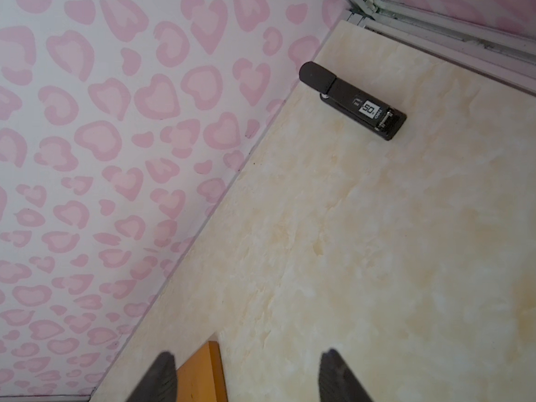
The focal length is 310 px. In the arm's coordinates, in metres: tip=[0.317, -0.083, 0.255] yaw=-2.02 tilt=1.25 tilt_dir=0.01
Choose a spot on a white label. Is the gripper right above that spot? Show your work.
White label: at (371, 111)
Spot straight below the gripper: (511, 381)
Error right in the image ≈ -0.024 m
Error up in the image ≈ 0.246 m
Image right, in the arm's axes = (cos(yaw), sin(yaw)) = (cos(-2.02), sin(-2.02)) = (-0.434, -0.901)
Image up, in the arm's axes = (-sin(yaw), cos(yaw)) = (0.901, -0.434)
Move = error right · image right + error up · image up = -0.024 · (-0.434, -0.901) + 0.246 · (0.901, -0.434) = (0.232, -0.085) m
New position = tip + move = (0.317, -0.083) + (0.232, -0.085) = (0.549, -0.168) m
Length of the move = √(0.232² + (-0.085)²) = 0.247 m
Lined up (within 0.02 m)? 0.247 ≥ 0.02, so no
